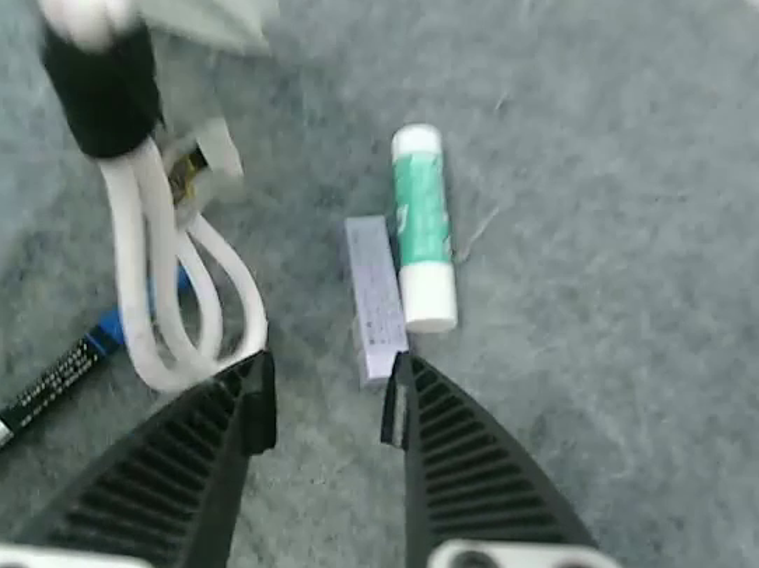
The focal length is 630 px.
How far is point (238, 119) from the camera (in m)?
0.251
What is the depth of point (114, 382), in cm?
21.2
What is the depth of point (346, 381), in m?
0.220
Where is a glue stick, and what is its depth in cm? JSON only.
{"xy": [425, 223], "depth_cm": 22.7}
